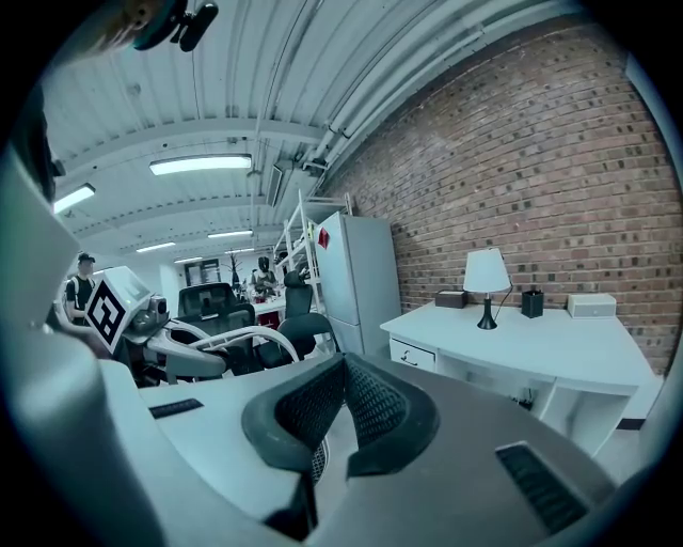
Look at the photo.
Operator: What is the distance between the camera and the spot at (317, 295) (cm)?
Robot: Approx. 161.6 cm.
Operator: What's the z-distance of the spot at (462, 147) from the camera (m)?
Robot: Approx. 0.789 m.
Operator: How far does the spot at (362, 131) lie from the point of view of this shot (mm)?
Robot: Approx. 1483 mm.
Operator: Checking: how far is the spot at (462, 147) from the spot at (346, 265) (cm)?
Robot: Approx. 119.8 cm.
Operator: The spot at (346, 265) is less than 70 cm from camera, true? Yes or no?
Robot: No.
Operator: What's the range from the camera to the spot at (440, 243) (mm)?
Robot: Approx. 1114 mm.
